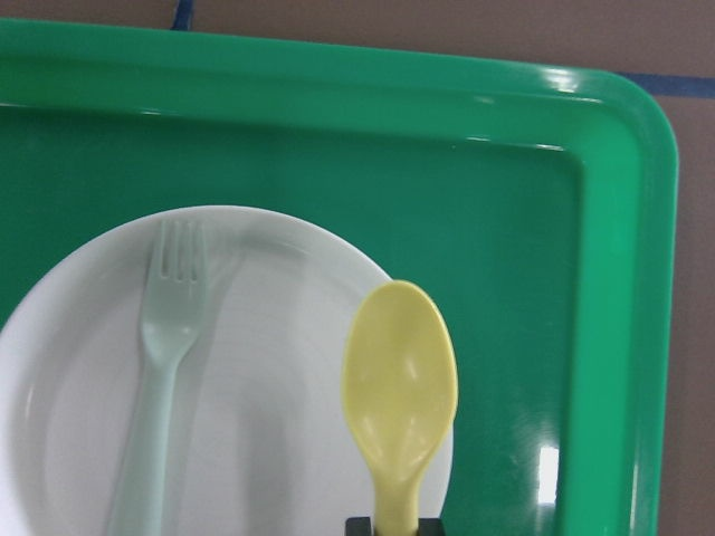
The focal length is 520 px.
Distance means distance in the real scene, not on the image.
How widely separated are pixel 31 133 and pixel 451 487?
0.238m

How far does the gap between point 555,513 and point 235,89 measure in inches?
9.00

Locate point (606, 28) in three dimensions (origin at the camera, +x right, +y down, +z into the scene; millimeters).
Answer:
(117, -115, 245)

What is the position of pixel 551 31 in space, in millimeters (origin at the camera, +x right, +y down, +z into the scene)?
(90, -112, 242)

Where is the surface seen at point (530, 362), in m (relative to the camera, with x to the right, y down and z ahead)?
(0.077, 0.041, 0.233)

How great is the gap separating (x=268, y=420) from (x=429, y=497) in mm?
73

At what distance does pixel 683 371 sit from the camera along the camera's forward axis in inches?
9.64

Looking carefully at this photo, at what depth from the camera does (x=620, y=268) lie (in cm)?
22.2

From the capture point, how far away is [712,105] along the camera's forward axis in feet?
0.817

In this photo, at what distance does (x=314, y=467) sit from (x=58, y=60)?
190 mm

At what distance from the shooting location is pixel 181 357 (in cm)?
21.4

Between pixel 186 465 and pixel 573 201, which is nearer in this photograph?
pixel 186 465

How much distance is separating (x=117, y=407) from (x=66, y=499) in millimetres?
42

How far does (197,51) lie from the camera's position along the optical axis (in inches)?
7.74

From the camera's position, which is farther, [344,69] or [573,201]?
[573,201]

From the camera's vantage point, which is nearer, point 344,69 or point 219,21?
point 344,69

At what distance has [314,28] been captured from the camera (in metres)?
0.234

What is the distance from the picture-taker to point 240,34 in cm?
23.2

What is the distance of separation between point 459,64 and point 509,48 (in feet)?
0.172

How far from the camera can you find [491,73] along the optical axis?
0.205m

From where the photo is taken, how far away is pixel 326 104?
0.215 meters
